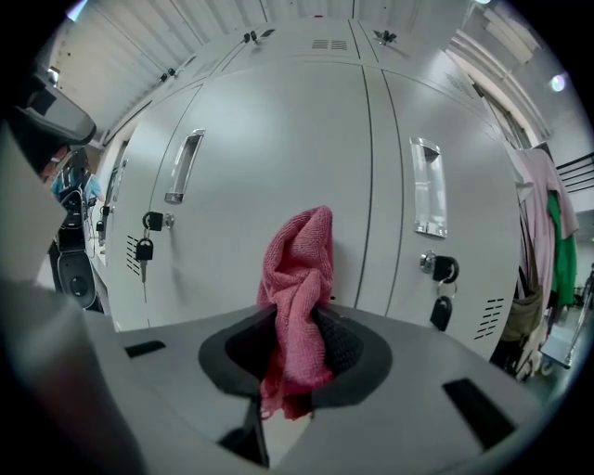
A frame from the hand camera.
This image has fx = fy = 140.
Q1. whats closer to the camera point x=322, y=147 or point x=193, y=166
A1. point x=322, y=147

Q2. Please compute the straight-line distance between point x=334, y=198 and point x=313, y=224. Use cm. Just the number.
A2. 3.0

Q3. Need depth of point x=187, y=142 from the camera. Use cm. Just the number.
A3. 14.8

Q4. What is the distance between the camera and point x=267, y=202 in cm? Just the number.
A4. 12.5

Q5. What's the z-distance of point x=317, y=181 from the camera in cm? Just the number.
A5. 12.0

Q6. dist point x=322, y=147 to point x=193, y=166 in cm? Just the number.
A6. 15.6

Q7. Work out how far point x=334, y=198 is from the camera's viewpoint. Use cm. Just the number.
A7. 11.7

